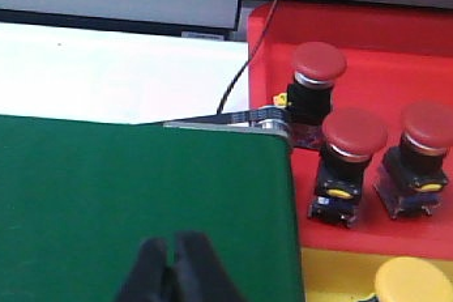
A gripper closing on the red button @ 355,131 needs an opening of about 37 millimetres.
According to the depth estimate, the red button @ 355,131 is 382 millimetres from the camera.
